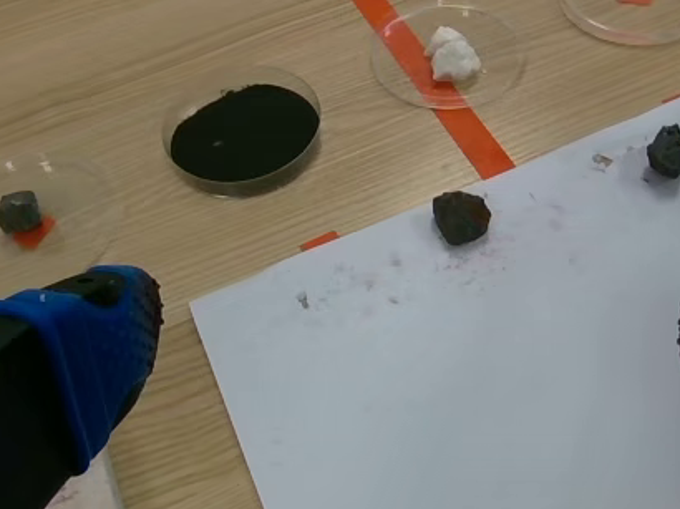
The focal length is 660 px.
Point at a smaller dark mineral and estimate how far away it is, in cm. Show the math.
Position in the image: (461, 214)
Edges: (435, 218), (490, 218)
Size in the image = 490 − 435 = 55 px
Real size ≈ 2.6 cm
Depth = focal length × real size / size in the image = 660 × 2.6 / 55 = 31.2 cm
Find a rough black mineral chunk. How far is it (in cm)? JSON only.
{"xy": [19, 209], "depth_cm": 32.3}
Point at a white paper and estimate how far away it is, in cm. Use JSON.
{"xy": [501, 493], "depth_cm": 25.8}
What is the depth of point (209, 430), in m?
0.279
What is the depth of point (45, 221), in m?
0.343
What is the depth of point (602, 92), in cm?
36.5
